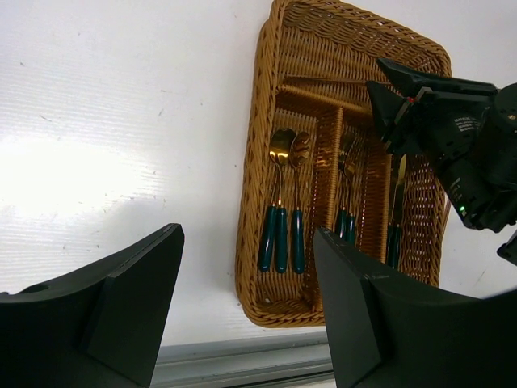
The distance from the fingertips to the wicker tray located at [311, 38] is fifteen inches.
